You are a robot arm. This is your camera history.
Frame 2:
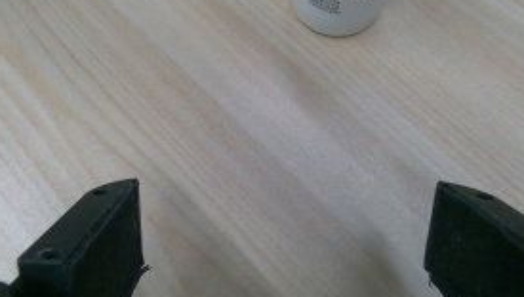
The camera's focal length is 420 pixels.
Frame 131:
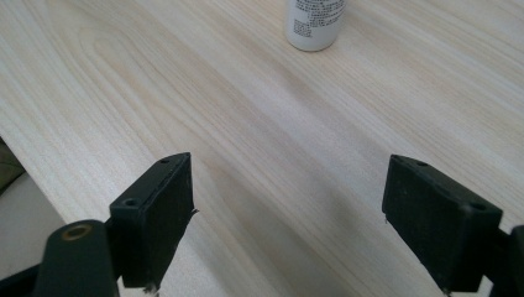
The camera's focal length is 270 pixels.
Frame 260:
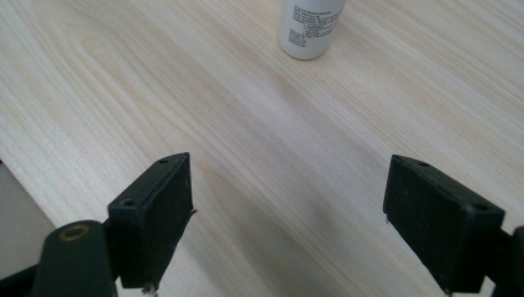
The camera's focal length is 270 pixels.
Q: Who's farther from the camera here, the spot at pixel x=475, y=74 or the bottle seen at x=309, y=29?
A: The more distant is the spot at pixel x=475, y=74.
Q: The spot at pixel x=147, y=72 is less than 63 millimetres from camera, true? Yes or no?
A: no
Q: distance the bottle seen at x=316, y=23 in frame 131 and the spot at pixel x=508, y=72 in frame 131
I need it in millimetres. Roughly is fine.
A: 109 millimetres or so.
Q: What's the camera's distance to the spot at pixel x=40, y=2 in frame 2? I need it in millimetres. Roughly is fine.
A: It's about 143 millimetres away.
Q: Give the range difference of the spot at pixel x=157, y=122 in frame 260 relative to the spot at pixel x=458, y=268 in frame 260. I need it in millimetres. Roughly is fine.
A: Around 76 millimetres deeper.
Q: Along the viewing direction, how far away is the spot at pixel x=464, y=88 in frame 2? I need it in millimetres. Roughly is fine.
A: Its depth is about 137 millimetres.
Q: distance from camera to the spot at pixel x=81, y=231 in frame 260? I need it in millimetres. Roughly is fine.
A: Looks like 61 millimetres.
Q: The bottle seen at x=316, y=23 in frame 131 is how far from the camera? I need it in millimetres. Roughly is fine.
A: 129 millimetres.
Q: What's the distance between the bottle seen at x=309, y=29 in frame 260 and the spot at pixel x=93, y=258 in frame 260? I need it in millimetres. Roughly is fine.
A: Estimated: 126 millimetres.
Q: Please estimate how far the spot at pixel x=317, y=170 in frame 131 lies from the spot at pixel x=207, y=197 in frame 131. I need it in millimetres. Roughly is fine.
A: roughly 54 millimetres
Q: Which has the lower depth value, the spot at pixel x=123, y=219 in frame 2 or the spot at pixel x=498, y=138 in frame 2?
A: The spot at pixel x=123, y=219 in frame 2 is in front.
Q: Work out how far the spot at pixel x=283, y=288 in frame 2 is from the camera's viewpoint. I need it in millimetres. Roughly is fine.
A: Close to 113 millimetres.
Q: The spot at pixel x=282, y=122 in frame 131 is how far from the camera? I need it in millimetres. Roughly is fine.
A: Estimated at 138 millimetres.
